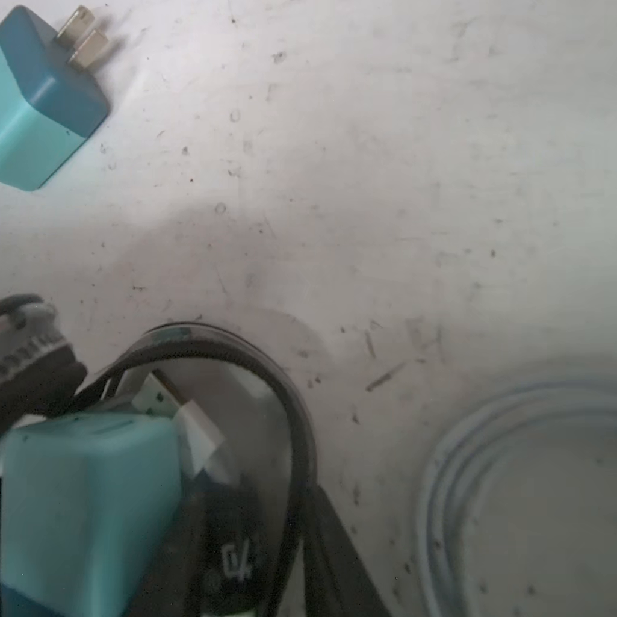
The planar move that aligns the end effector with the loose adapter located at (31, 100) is seven centimetres to the left and eight centimetres up.
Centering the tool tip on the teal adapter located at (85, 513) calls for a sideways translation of three centimetres to the left.
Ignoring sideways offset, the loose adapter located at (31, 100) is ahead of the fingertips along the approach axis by eight centimetres.
